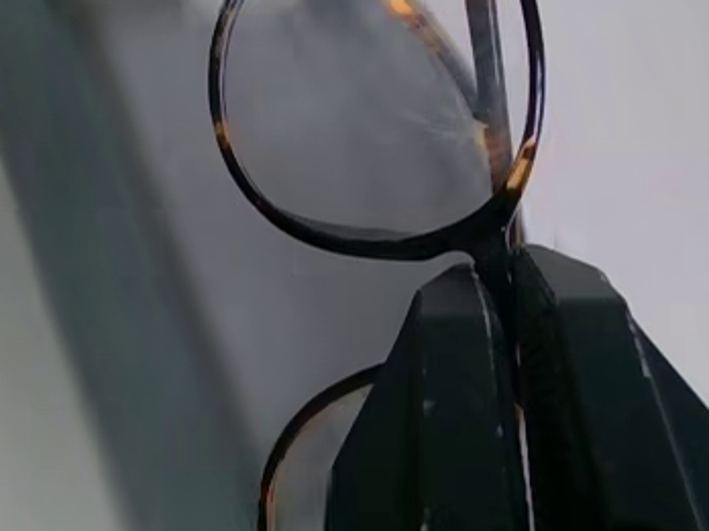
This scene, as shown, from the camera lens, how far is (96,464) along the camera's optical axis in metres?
0.181

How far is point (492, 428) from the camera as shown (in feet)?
0.214

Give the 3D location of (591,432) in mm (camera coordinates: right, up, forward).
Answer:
(19, -13, 63)

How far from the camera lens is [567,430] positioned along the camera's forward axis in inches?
2.56

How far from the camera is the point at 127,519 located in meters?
0.178

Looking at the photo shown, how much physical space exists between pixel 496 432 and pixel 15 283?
155 millimetres

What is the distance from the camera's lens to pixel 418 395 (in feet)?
0.227

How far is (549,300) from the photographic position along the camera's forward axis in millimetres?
77

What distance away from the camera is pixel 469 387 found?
2.71 inches

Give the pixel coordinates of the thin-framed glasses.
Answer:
(373, 60)

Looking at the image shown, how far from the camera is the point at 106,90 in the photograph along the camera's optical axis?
218 mm

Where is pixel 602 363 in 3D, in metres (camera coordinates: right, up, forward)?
(0.021, -0.008, 0.069)
